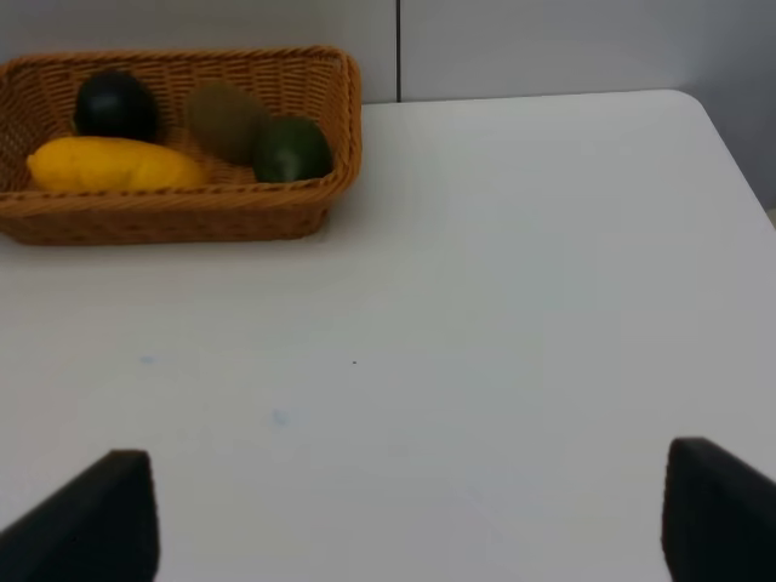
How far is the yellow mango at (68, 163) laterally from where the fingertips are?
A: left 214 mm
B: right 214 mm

A

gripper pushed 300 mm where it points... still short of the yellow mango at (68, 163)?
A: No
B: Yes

B

